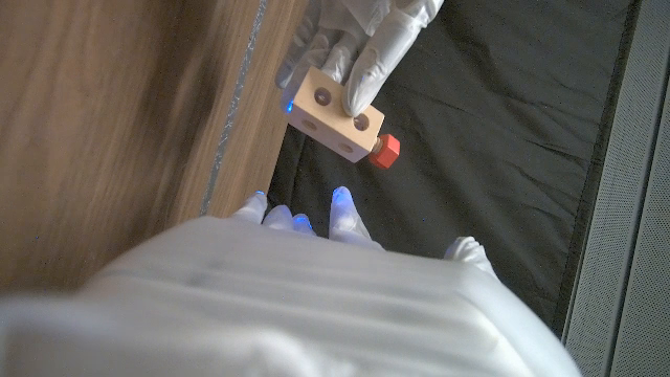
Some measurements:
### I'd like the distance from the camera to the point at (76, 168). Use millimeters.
Estimated at 152 mm.

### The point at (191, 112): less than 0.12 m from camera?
nope

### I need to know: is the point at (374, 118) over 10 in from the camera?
nope

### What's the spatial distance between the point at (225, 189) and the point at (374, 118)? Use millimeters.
Just about 278 mm.

